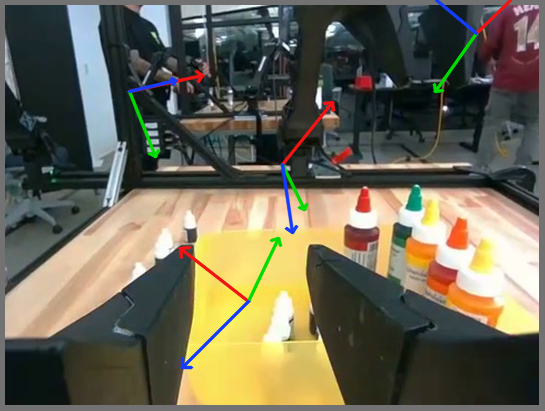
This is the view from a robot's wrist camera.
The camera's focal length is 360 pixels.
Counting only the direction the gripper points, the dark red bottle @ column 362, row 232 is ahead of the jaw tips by 23.6 cm.
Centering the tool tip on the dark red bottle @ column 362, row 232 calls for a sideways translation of 13.0 cm to the right.
